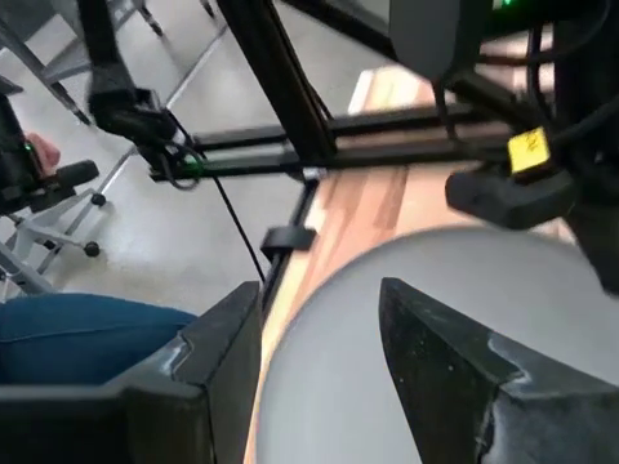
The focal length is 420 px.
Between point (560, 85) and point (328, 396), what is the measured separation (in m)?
0.237

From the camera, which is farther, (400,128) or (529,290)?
(400,128)

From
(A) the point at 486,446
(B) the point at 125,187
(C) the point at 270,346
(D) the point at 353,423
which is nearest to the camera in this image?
(A) the point at 486,446

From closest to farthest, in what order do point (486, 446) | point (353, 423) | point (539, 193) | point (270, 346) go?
1. point (486, 446)
2. point (539, 193)
3. point (353, 423)
4. point (270, 346)

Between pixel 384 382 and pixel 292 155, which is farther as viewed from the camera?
pixel 292 155

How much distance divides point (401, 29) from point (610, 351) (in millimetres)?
229

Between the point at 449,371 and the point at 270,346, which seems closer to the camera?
the point at 449,371

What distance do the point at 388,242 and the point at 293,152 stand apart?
21.0 cm

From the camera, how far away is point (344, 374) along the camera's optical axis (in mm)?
311

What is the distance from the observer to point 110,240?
6.848 ft

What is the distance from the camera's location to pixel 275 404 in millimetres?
309

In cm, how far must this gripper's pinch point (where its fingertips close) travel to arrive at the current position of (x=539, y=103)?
16.6

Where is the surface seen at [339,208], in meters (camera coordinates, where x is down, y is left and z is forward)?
(-0.025, -0.030, 0.437)

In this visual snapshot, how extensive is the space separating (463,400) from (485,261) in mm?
265

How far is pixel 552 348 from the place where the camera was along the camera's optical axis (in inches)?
10.79

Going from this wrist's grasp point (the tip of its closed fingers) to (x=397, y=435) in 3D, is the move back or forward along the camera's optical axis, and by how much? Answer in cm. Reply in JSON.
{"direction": "forward", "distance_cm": 16.6}

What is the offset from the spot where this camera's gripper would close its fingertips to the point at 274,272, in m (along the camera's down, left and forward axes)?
(0.022, 0.038, 0.306)

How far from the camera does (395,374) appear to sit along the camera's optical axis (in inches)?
3.79

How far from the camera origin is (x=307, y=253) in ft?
1.362

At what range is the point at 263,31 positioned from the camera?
38.2 cm

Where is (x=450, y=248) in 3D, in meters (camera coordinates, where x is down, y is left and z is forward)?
(0.012, -0.106, 0.325)

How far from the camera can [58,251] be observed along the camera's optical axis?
2.187m

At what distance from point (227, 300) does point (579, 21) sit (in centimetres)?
19.3

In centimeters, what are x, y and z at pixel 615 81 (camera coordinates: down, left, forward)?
(-6.4, -13.0, 18.7)

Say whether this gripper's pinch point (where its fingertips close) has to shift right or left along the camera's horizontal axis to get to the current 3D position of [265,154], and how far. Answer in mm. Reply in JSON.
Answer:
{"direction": "left", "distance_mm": 60}

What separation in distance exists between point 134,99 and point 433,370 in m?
0.538

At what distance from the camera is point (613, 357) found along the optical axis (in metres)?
0.258
